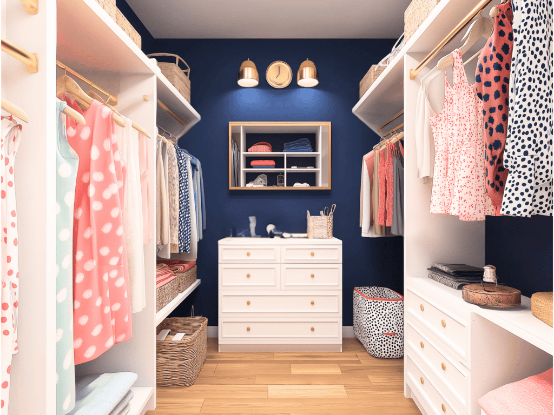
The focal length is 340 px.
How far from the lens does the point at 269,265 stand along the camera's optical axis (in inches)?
109

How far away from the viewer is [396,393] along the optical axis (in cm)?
212

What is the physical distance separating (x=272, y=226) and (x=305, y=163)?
71 cm

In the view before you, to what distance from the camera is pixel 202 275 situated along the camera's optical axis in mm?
3227

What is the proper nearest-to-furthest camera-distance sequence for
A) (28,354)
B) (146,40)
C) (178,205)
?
(28,354) < (178,205) < (146,40)

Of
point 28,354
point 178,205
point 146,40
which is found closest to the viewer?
point 28,354

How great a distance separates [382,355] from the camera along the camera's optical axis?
8.66 ft

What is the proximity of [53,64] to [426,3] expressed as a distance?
1822 mm

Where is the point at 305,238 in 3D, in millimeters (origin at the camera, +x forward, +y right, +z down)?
(3020, 261, 280)

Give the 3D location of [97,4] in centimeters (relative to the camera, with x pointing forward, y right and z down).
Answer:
(136, -73, -82)

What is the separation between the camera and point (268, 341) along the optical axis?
8.98 ft

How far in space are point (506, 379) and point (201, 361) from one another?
1.89m

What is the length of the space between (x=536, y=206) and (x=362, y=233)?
1.83m

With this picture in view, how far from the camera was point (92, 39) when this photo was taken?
1.56 meters

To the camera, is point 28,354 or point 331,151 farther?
point 331,151

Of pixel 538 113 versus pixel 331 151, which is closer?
pixel 538 113

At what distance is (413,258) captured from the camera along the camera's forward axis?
202 cm

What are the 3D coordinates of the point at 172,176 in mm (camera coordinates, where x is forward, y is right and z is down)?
(2332, -724, -216)

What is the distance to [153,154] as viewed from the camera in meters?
2.00

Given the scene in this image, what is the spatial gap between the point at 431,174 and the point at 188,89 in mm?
2209

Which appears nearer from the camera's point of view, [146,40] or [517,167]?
[517,167]

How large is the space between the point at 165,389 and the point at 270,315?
36.5 inches

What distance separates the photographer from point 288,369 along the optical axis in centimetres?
244
